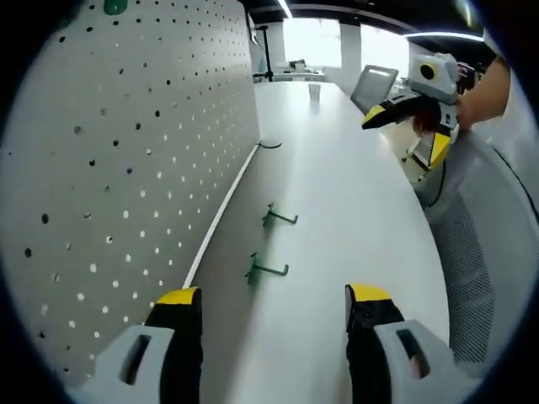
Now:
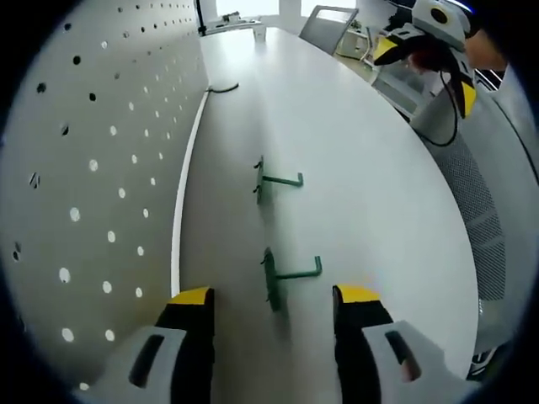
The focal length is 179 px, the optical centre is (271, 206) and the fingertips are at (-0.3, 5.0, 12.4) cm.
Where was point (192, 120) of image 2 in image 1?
[239, 168]
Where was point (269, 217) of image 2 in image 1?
[267, 236]
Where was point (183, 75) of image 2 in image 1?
[236, 119]
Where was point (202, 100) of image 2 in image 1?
[251, 152]
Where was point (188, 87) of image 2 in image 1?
[240, 133]
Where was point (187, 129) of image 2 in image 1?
[232, 174]
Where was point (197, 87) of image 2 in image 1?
[249, 136]
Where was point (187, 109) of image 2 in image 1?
[237, 157]
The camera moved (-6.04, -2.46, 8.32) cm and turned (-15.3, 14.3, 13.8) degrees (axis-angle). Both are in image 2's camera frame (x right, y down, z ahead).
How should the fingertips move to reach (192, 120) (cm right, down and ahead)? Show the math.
Match in image 1: (239, 168)
Lens distortion: too large to triangulate
Depth ≈ 19.4 cm
Right of the camera ≈ -10.2 cm
Down from the camera ≈ -10.9 cm
From the fingertips = (right, down, depth) − fingertips = (-10.2, -10.9, 19.4) − (-0.3, 5.0, 12.4) = (-9.9, -15.9, 7.0) cm
If I closed now, would that point be between the fingertips? no
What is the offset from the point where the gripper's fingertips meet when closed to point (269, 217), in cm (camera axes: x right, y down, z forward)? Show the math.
Match in image 1: (267, 236)
Lens distortion: small
Corrected for the turn = (267, 236) rotated by (15.3, -14.3, -13.8) degrees = (223, 194)
Parallax in x = 223 − 269 = -46 px
Pixels from centre = 223 − 271 = -48 px
Depth = (focal length × move right − pixels from centre × move ahead) ÷ parallax = (179 × (-6.04) − (-48) × 8.32) ÷ (-46) = (-1081.16 − (-399.36)) ÷ (-46) = -681.8 ÷ (-46) = 14.8 cm
Right of the camera = (x − centre x) × depth ÷ focal length = (269 − 271) × 14.8 ÷ 179 = -0.2 cm
Down from the camera = (y − centre y) × depth ÷ focal length = (217 − 206) × 14.8 ÷ 179 = 0.9 cm
From the fingertips = (right, down, depth) − fingertips = (-0.2, 0.9, 14.8) − (-0.3, 5.0, 12.4) = (0.1, -4.1, 2.4) cm
If I closed now, would that point be between the fingertips? no
